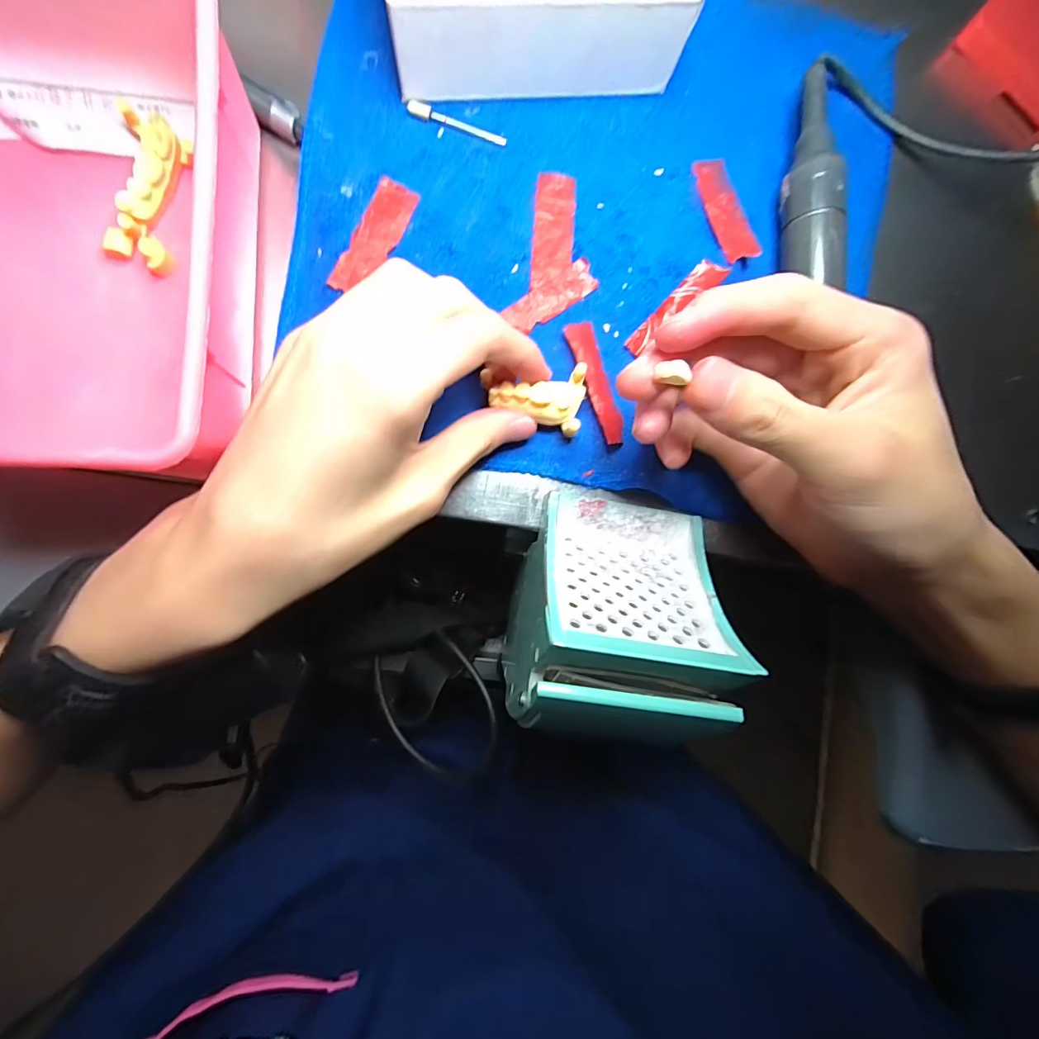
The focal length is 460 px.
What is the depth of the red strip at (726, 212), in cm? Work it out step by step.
Edge pixels: (701, 161), (745, 260)
Physical size ≈ 5.4 cm
Apparent size = √((745 - 701)² + (260 - 161)²) = 108 px
Distance = focal length · physical size / apparent size = 460 · 5.4 / 108 = 23.0 cm
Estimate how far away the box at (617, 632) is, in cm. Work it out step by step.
Edge pixels: (501, 668), (766, 670)
Physical size ≈ 11.0 cm
Apparent size = √((766 - 501)² + (670 - 668)²) = 265 px
Distance = focal length · physical size / apparent size = 460 · 11.0 / 265 = 19.1 cm
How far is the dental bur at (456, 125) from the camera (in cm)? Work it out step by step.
Edge pixels: (405, 104), (506, 144)
Physical size ≈ 5.2 cm
Apparent size = √((506 - 405)² + (144 - 104)²) = 109 px
Distance = focal length · physical size / apparent size = 460 · 5.2 / 109 = 21.9 cm
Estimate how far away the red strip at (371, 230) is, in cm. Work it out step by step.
Edge pixels: (400, 184), (342, 293)
Physical size ≈ 5.7 cm
Apparent size = √((400 - 342)² + (293 - 184)²) = 123 px
Distance = focal length · physical size / apparent size = 460 · 5.7 / 123 = 21.3 cm
